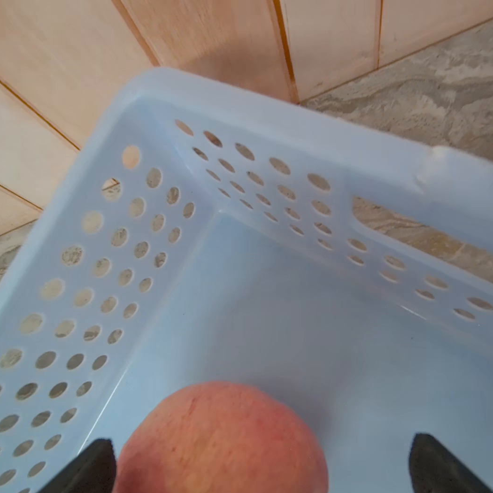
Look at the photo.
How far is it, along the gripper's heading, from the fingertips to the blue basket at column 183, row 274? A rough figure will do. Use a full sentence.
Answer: The remaining forward travel before the fingers are even with the blue basket at column 183, row 274 is 9 cm.
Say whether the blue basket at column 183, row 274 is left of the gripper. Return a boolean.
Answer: True
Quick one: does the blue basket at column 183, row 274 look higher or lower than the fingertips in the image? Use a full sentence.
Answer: In the image, the blue basket at column 183, row 274 appears higher than the fingertips.
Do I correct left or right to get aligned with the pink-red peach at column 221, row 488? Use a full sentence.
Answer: Relative to the end effector, the pink-red peach at column 221, row 488 falls on the left.
